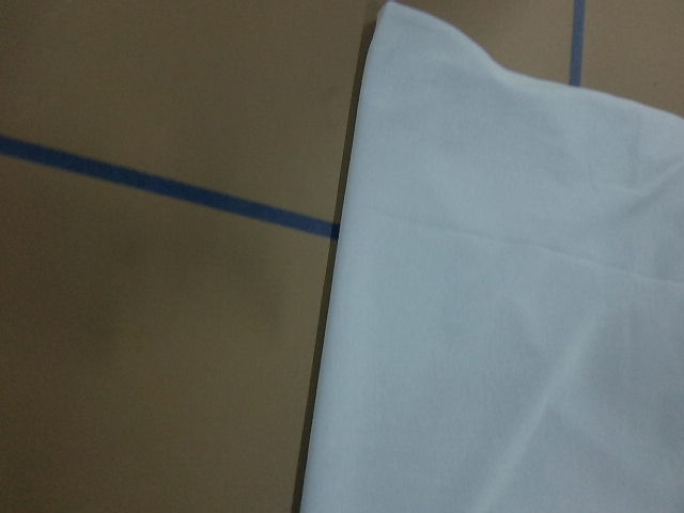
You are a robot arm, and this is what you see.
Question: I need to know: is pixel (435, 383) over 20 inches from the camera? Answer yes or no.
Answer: No

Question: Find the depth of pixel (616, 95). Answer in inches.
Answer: 12.7 inches

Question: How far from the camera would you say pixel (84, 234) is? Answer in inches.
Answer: 8.8 inches

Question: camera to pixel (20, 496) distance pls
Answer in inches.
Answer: 8.2 inches

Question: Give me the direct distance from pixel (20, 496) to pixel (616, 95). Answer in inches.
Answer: 15.4 inches

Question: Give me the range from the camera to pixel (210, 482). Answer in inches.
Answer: 9.1 inches

